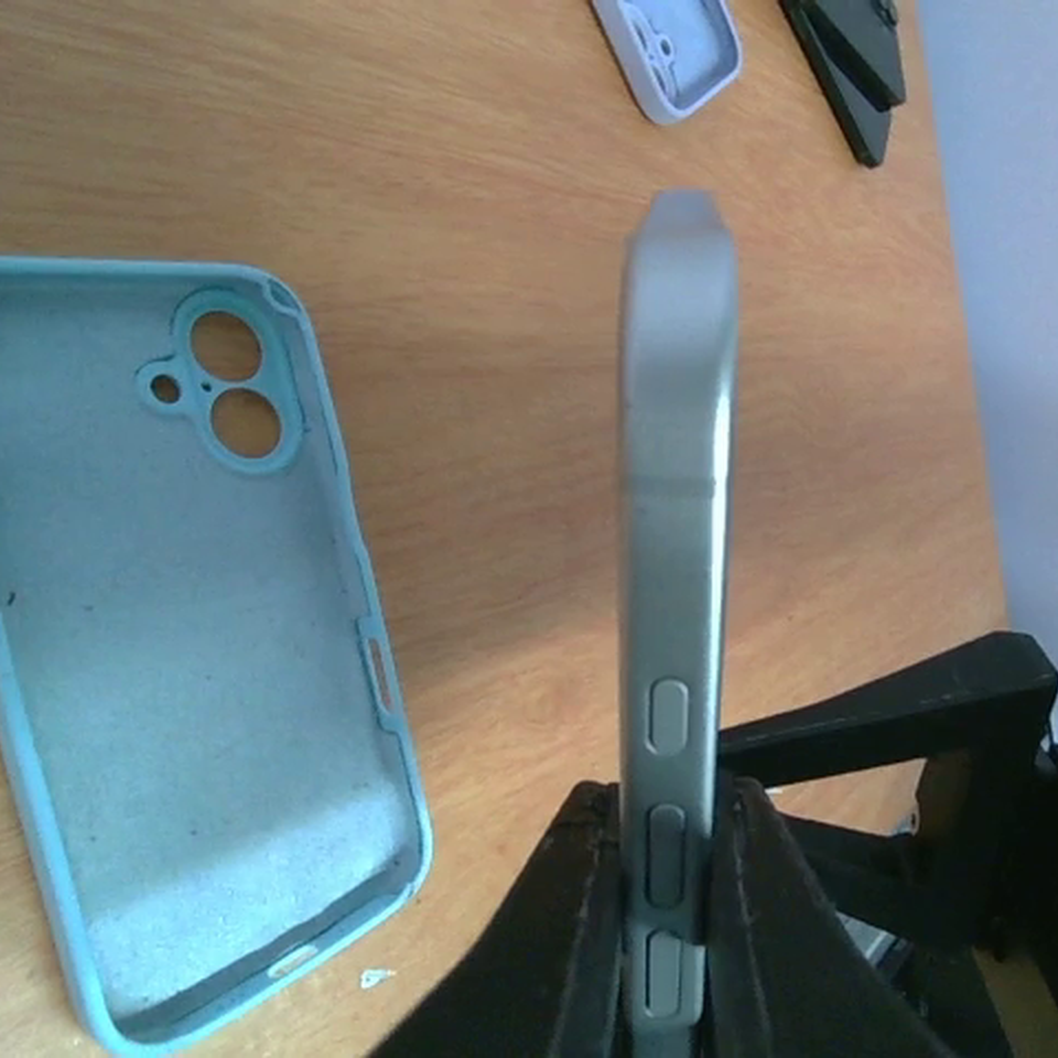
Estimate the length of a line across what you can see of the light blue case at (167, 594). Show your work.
True span ≈ 15.0 cm
Endpoints: (90, 263), (261, 999)
Span in pixels = √((261 - 90)² + (999 - 263)²) = 756 px
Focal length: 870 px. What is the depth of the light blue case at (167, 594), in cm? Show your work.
Distance from the camera = focal length × true span / span in pixels = 870 × 15.0 / 756 = 17.3 cm
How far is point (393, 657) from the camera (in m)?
0.221
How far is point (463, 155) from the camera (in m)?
0.256
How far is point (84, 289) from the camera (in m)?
0.170
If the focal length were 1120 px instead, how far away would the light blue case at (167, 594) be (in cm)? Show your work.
Distance from the camera = focal length × true span / span in pixels = 1120 × 15.0 / 756 = 22.2 cm
